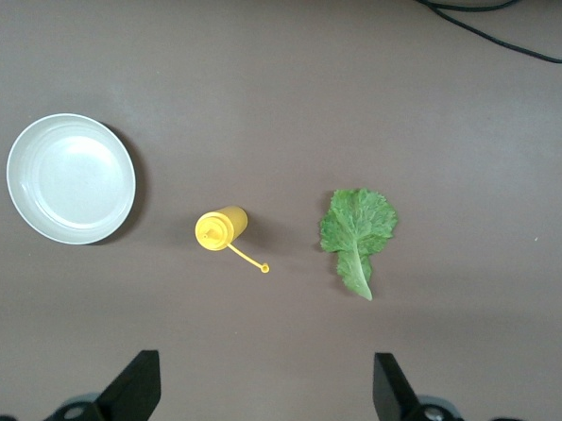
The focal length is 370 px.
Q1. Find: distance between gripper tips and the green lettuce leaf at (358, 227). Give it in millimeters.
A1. 420 millimeters.

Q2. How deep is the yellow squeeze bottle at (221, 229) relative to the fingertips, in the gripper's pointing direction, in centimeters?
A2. 27.7 centimeters.

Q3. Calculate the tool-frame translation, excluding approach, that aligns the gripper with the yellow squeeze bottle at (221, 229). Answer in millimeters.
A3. Left 73 millimeters; up 26 millimeters.

